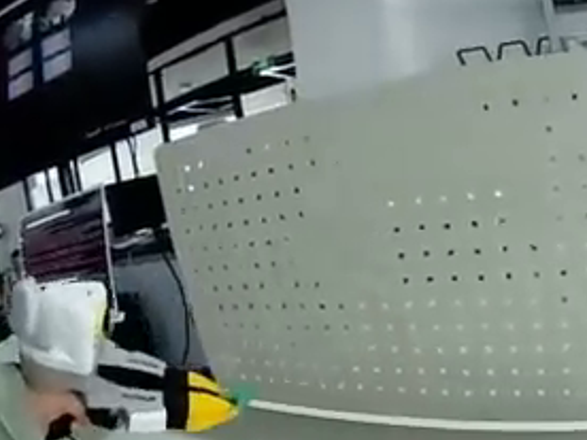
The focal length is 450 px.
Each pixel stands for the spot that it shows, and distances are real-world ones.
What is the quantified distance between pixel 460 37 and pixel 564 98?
103.19 inches

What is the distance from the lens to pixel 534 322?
1.198 feet

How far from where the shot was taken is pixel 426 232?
40.6 cm

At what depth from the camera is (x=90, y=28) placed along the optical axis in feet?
2.223

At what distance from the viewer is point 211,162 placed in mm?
530

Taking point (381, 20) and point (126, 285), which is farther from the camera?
point (126, 285)

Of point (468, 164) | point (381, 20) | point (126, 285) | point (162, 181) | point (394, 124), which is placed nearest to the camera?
point (468, 164)

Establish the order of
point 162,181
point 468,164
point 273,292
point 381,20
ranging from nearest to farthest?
point 468,164, point 273,292, point 162,181, point 381,20

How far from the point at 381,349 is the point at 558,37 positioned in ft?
6.551

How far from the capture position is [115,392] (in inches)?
12.07

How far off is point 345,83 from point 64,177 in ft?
7.433

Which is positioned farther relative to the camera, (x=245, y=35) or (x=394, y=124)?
(x=245, y=35)

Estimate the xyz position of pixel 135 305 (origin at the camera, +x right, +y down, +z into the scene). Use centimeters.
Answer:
(-103.4, 51.4, 273.7)

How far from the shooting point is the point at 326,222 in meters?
0.461

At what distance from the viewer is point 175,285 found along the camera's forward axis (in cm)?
258.3

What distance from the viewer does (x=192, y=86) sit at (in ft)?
14.826

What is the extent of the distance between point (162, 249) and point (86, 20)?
2.144 m

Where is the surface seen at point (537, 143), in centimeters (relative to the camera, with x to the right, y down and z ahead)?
(19.9, -6.8, 33.4)

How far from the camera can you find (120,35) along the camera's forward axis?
673mm

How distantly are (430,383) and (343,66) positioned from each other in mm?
2655

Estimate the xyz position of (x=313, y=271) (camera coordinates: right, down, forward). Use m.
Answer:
(0.022, 0.055, 0.484)

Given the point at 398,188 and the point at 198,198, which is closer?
the point at 398,188

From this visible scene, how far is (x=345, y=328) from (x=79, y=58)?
0.628 meters
